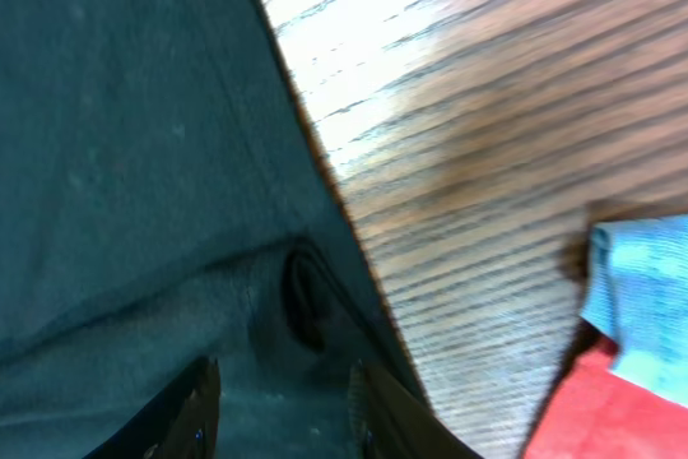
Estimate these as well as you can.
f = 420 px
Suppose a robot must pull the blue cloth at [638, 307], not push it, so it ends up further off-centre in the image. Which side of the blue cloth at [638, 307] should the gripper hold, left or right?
right
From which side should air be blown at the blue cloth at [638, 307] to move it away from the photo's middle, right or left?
left
